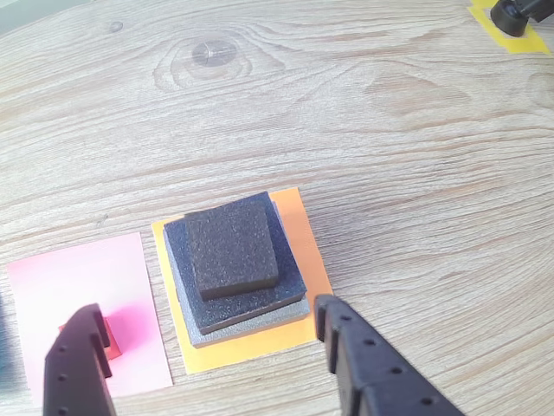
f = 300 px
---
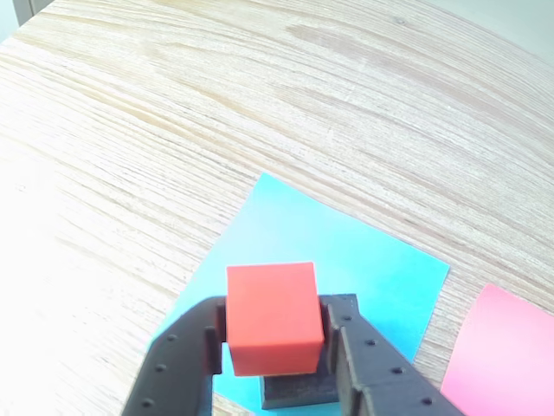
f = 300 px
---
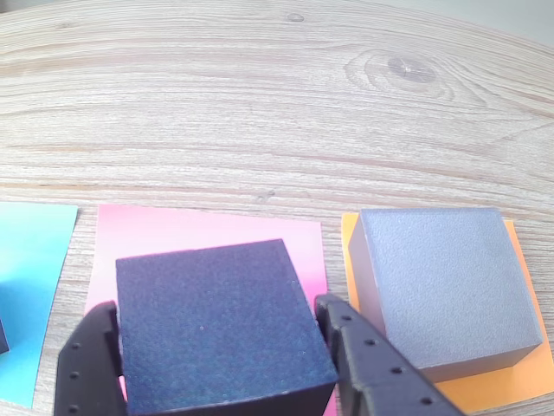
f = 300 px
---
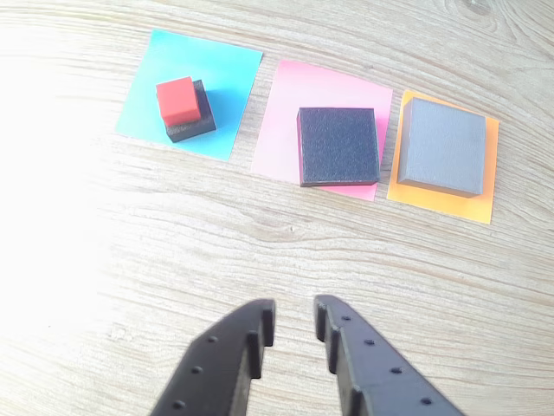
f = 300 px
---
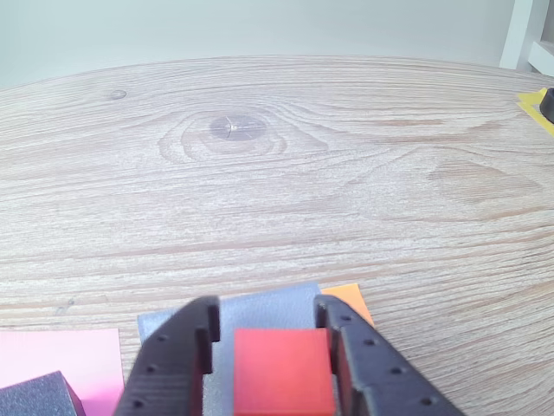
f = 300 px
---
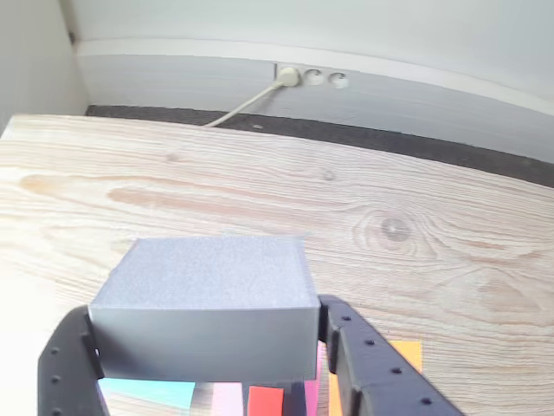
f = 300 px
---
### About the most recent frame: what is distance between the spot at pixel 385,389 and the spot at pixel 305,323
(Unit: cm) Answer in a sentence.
Measured point to point, the spot at pixel 385,389 and the spot at pixel 305,323 are 3.6 cm apart.

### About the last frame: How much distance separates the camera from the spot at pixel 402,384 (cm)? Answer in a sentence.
Measured from the camera, the spot at pixel 402,384 is 8.1 cm away.

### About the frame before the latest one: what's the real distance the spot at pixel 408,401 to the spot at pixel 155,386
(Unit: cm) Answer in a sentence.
The real-world distance between the spot at pixel 408,401 and the spot at pixel 155,386 is approximately 6.5 cm.

